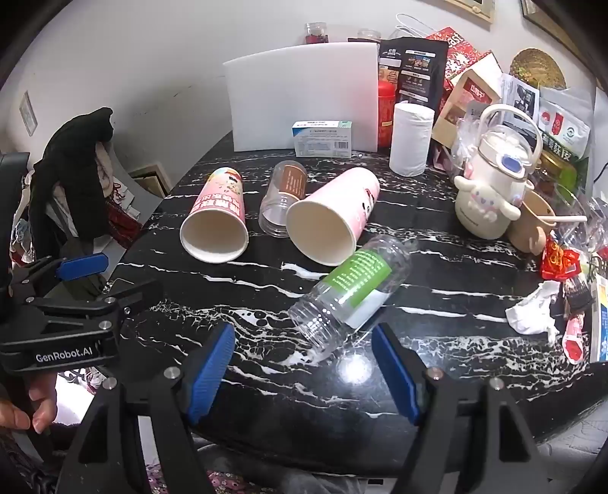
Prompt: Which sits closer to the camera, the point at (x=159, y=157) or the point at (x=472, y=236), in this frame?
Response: point at (x=472, y=236)

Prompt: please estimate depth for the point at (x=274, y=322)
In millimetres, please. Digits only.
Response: 253

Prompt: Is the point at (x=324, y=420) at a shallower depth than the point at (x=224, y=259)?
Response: yes

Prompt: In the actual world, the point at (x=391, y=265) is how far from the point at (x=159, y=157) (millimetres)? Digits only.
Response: 1083

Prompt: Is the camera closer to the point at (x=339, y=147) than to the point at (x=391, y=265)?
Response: no

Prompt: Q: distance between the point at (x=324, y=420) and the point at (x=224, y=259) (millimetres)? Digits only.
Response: 239

